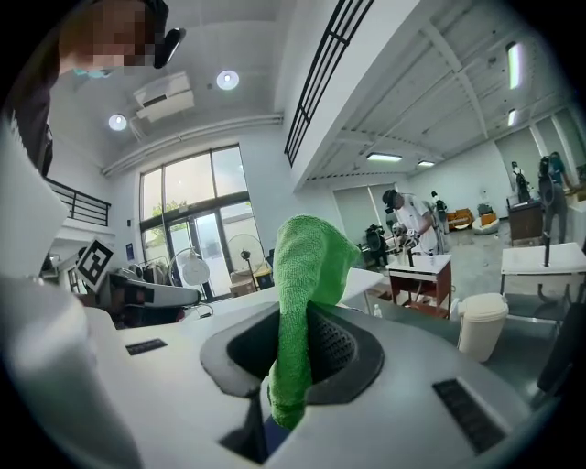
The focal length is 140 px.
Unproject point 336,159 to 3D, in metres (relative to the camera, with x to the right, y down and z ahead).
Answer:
(0.989, -1.741, 2.961)

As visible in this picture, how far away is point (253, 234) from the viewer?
361.5cm

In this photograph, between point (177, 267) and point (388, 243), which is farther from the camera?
point (388, 243)

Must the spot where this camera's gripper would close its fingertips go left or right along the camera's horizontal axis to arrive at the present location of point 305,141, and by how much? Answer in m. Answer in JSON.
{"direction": "right", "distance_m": 0.212}

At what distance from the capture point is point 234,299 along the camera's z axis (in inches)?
37.98

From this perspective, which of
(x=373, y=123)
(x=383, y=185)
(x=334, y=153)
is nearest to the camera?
(x=373, y=123)

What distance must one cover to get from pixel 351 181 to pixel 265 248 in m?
3.379

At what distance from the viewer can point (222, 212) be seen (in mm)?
3512

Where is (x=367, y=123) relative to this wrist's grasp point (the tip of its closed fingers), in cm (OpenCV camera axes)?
(124.9, -193.2, 171.0)

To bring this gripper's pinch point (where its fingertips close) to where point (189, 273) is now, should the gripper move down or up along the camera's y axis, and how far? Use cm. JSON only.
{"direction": "down", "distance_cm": 13.0}

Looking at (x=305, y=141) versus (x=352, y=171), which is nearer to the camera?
(x=305, y=141)

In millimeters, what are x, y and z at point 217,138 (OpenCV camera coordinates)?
(-2242, -2774, 3267)

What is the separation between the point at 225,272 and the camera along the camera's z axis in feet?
11.049

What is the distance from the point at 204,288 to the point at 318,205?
3.854 metres

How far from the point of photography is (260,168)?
3601 millimetres

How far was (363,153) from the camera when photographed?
9.260ft

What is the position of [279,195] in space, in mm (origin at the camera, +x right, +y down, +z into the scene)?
(-394, -1027, 3628)

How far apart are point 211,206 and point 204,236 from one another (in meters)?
0.844

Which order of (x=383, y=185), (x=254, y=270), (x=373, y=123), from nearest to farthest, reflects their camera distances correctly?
(x=373, y=123)
(x=254, y=270)
(x=383, y=185)

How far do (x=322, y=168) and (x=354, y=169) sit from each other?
0.793 metres

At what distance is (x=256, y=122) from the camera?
3402mm

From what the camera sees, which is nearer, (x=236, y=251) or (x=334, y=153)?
(x=334, y=153)

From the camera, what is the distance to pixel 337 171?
366.1 centimetres

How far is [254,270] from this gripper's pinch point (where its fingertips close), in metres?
3.599

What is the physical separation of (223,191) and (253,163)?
3.759 feet

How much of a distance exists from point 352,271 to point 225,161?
14.432 feet

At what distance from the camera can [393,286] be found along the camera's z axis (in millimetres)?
1386
